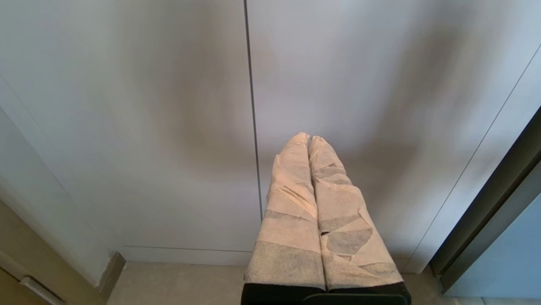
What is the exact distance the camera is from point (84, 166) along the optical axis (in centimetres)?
71.7

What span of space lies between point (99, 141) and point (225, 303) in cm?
64.1

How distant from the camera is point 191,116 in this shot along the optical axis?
602 mm

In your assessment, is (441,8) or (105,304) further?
(105,304)

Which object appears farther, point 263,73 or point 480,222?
point 480,222

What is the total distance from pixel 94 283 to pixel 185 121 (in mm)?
675

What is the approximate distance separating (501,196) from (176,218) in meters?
0.812

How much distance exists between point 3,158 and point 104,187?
0.665 ft

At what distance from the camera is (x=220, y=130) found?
2.038 feet

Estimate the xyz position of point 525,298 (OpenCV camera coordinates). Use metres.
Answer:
(0.801, 0.458, 0.911)

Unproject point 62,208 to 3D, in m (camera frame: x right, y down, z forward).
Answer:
(-0.522, 0.140, 0.774)

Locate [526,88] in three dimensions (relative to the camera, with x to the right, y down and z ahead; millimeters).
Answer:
(441, -110, 513)

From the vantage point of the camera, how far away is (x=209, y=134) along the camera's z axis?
63.1cm

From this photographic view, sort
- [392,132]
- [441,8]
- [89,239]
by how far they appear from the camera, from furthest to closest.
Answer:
1. [89,239]
2. [392,132]
3. [441,8]

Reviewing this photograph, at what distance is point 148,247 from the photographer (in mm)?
984

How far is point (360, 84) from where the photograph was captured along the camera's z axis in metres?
0.530

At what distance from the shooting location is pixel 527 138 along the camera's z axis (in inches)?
23.28

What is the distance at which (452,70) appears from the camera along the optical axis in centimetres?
50.0

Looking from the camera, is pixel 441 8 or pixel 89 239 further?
pixel 89 239

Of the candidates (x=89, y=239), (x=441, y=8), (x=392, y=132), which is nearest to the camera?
(x=441, y=8)

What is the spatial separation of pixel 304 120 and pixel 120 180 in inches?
18.67

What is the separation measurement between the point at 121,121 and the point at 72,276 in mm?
509

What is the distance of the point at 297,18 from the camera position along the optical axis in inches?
18.16
